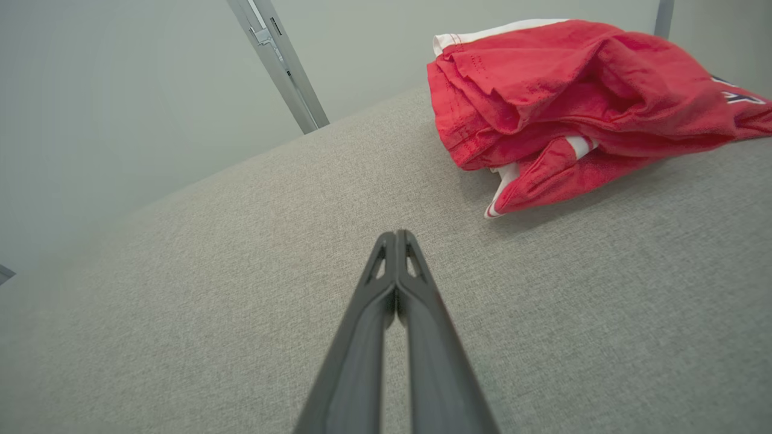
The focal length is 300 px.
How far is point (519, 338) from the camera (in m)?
0.15
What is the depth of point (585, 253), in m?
0.17
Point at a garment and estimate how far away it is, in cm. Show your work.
Location: (572, 98)
Endpoints: (439, 132), (704, 69)
Span in the image = √((704 - 439)² + (132 - 69)²) = 272 px
Physical span ≈ 15.3 cm
Distance from the camera = focal length · physical span / span in the image = 300 · 15.3 / 272 = 16.9 cm
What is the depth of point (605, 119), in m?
0.16
